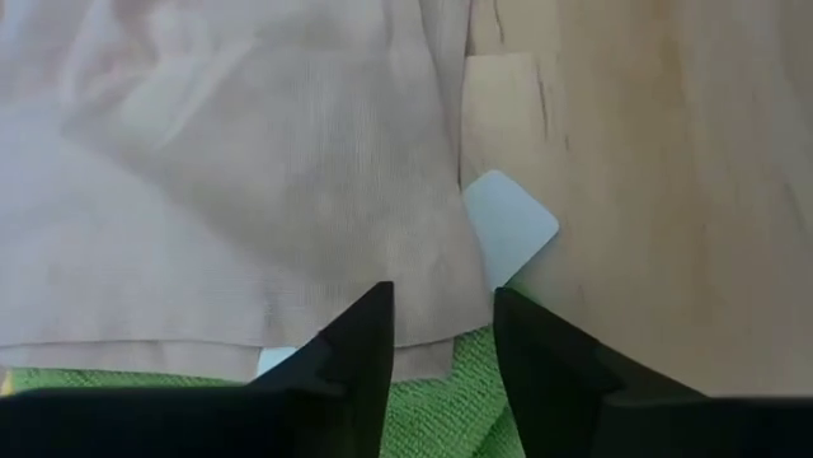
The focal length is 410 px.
In the left-right direction, how far is the green cloth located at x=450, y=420 from the fingers? Give it in mm. No need to be exact.
Answer:
right: 4 mm
How far does the camera sit from the green cloth?
1: 278 mm
2: 138 mm
Answer:
2: 138 mm
How should the TCP move vertically in its camera image, up or down, to point straight at the green cloth?
1: up
2: down
Answer:
2: down
